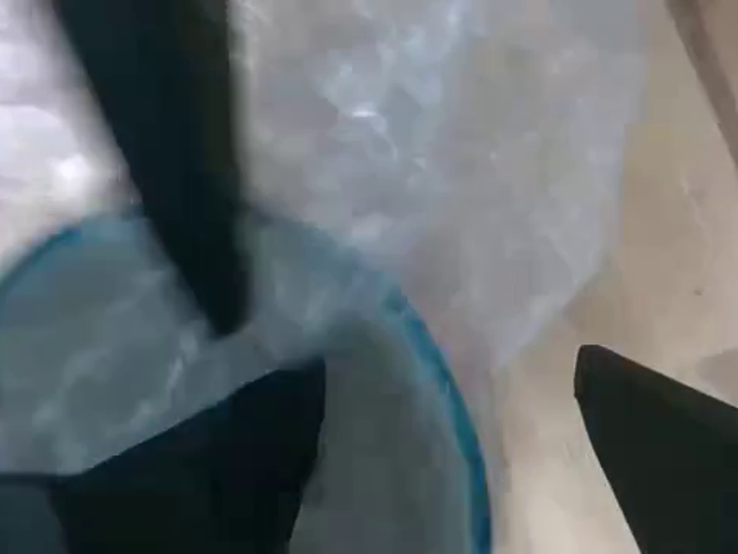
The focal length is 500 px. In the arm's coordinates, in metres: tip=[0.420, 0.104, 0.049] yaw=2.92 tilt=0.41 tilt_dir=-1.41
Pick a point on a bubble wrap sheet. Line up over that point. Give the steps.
Bubble wrap sheet: pixel (437, 113)
Going straight down, the gripper lands at: (459, 341)
Error right in the image ≈ -0.007 m
Error up in the image ≈ 0.074 m
Image right, in the arm's axes = (cos(yaw), sin(yaw)) = (cos(2.92), sin(2.92)) = (-0.976, 0.220)
Image up, in the arm's axes = (-sin(yaw), cos(yaw)) = (-0.220, -0.976)
Move = error right × image right + error up × image up = -0.007 × (-0.976, 0.220) + 0.074 × (-0.220, -0.976) = (-0.009, -0.074) m
Goal = tip + move = (0.420, 0.104) + (-0.009, -0.074) = (0.411, 0.030) m
Length of the move = √((-0.009)² + (-0.074)²) = 0.075 m
Lined up already (within 0.02 m)? 0.075 ≥ 0.02, so no
